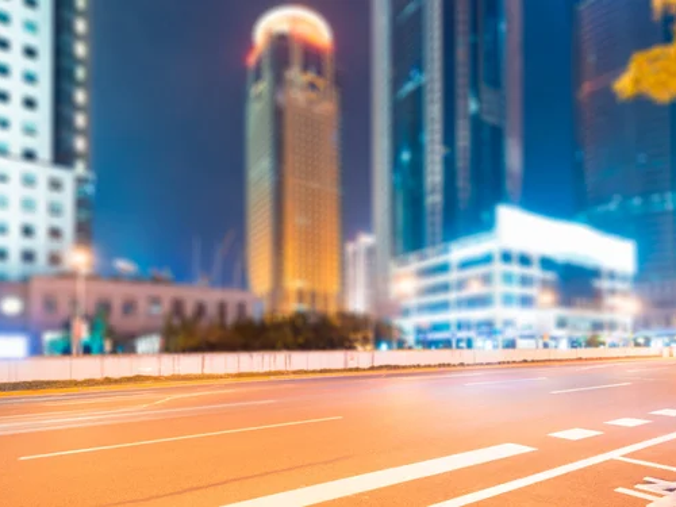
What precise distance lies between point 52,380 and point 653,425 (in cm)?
2195

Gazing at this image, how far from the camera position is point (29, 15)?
74.9m

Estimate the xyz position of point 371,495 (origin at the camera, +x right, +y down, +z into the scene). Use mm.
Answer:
(381, 2784, 6352)

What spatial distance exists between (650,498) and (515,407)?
734 centimetres

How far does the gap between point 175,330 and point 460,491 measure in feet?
205

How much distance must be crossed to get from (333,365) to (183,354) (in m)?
8.71

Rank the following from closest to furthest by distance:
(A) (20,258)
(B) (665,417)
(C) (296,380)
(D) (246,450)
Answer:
1. (D) (246,450)
2. (B) (665,417)
3. (C) (296,380)
4. (A) (20,258)

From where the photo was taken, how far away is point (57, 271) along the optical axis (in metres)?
74.4

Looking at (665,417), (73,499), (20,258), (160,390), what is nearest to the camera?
(73,499)

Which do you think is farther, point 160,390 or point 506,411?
point 160,390

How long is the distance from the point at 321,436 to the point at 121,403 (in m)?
8.59

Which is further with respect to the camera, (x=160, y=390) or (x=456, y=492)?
(x=160, y=390)

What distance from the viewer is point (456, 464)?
7.76 meters

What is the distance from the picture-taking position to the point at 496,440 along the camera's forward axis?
9.51 metres

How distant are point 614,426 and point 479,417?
2627 millimetres

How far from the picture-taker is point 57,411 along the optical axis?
47.4ft

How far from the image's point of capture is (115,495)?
6.42 meters

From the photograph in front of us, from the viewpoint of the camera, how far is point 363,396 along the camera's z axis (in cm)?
1652

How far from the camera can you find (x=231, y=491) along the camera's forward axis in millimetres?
6539

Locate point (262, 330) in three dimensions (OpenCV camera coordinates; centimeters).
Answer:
(-738, 757, 5415)

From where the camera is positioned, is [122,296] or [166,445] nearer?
[166,445]

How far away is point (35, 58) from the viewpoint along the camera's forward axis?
75.3m

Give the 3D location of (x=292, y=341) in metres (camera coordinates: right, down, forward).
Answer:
(-4.23, 8.19, 51.40)
